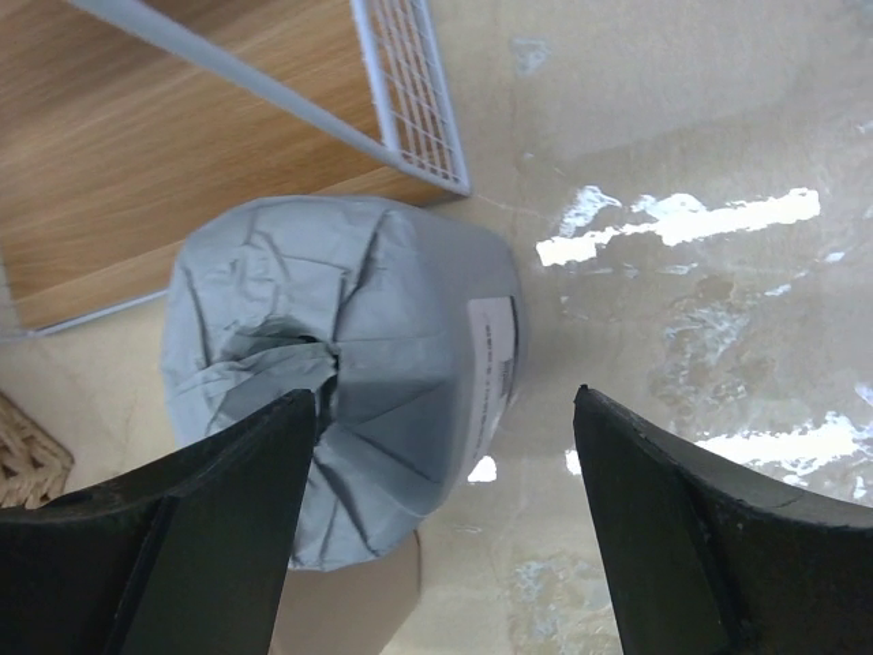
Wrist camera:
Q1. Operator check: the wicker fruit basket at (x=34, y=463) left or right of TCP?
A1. left

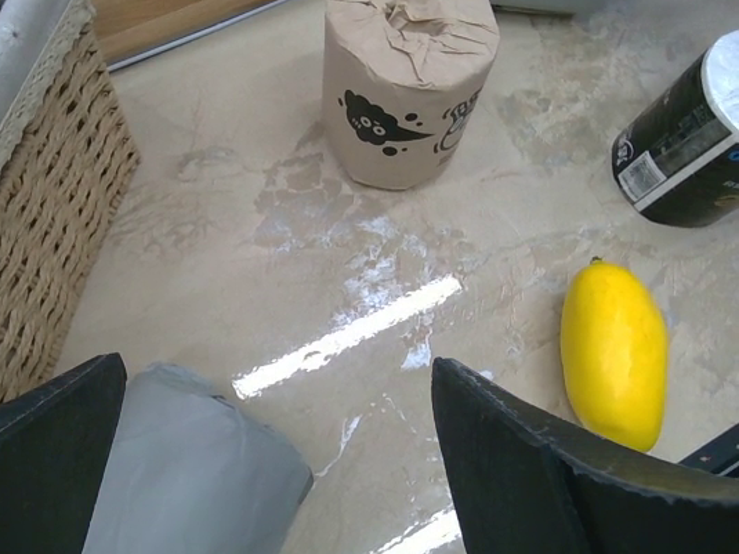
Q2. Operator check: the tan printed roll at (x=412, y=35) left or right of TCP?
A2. right

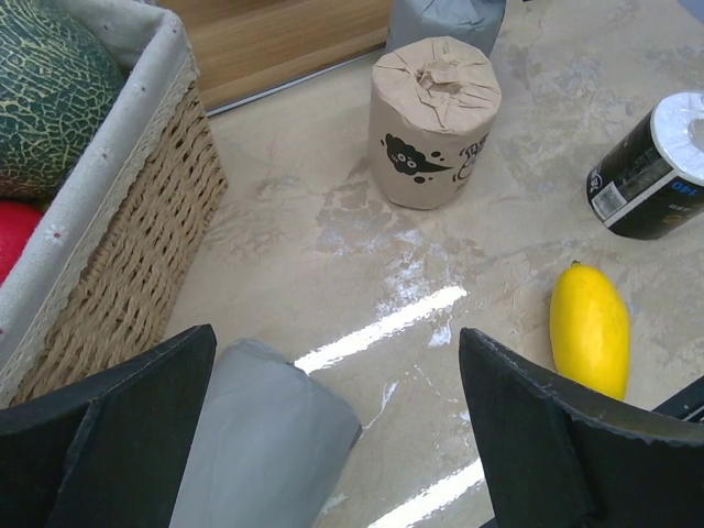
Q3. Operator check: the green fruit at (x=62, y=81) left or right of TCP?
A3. left

